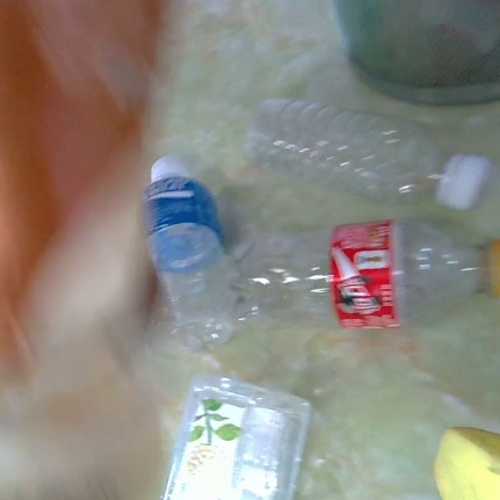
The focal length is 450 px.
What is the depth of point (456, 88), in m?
0.31
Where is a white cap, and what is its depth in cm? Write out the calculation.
Position in the image: (466, 171)
Edges: (453, 206), (472, 155)
Size in pixels = sqrt((472 - 453)^2 + (206 - 155)^2) = 54 px
True size ≈ 3.1 cm
Depth = focal length * true size / size in pixels = 450 * 3.1 / 54 = 25.8 cm
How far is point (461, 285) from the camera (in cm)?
23.6
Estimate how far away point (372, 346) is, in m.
0.27
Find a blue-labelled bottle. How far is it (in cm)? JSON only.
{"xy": [186, 234], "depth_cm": 31.8}
